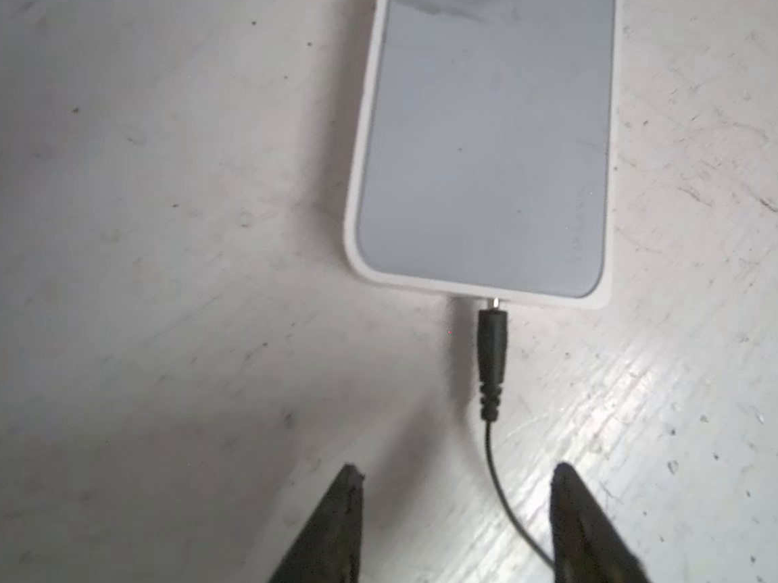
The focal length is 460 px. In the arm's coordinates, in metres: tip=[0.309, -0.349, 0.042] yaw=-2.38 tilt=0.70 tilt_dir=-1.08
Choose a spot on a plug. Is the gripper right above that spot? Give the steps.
Plug: at (492, 347)
Spot straight below the gripper: (425, 450)
Offset right in the picture ≈ 0.016 m
Offset up in the picture ≈ 0.026 m
Picture right, in the arm's axes = (cos(yaw), sin(yaw)) = (cos(-2.38), sin(-2.38)) = (-0.724, -0.690)
Picture up, in the arm's axes = (-sin(yaw), cos(yaw)) = (0.690, -0.724)
Move = offset right * picture right + offset up * picture up = 0.016 * (-0.724, -0.690) + 0.026 * (0.690, -0.724) = (0.006, -0.030) m
New position = tip + move = (0.309, -0.349) + (0.006, -0.030) = (0.315, -0.379) m
Distance to move = sqrt(0.006^2 + (-0.030)^2) = 0.031 m
Lined up (within 0.02 m)? 0.031 >= 0.02, so no
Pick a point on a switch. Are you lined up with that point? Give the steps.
Switch: at (485, 124)
Spot straight below the gripper: (425, 450)
Offset right in the picture ≈ 0.012 m
Offset up in the picture ≈ 0.079 m
Picture right, in the arm's axes = (cos(yaw), sin(yaw)) = (cos(-2.38), sin(-2.38)) = (-0.724, -0.690)
Picture up, in the arm's axes = (-sin(yaw), cos(yaw)) = (0.690, -0.724)
Move = offset right * picture right + offset up * picture up = 0.012 * (-0.724, -0.690) + 0.079 * (0.690, -0.724) = (0.046, -0.065) m
New position = tip + move = (0.309, -0.349) + (0.046, -0.065) = (0.355, -0.414) m
Distance to move = sqrt(0.046^2 + (-0.065)^2) = 0.080 m
Lined up (within 0.02 m)? 0.080 >= 0.02, so no
